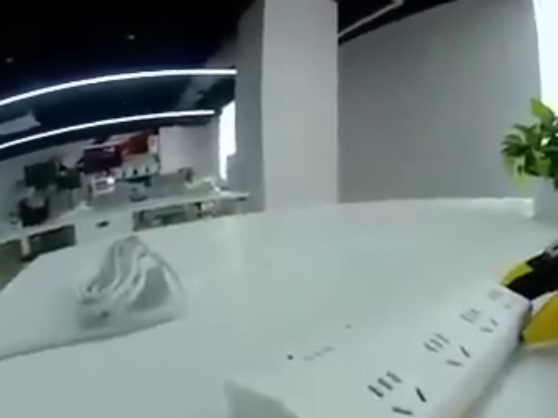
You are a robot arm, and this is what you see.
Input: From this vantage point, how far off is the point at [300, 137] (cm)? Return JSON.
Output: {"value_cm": 291.7}
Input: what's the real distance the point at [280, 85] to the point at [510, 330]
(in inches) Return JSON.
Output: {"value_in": 113.2}
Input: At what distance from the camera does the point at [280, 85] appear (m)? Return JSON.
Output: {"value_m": 2.811}
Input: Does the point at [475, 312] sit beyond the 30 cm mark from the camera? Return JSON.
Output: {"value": false}
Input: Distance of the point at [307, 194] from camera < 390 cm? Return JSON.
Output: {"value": true}
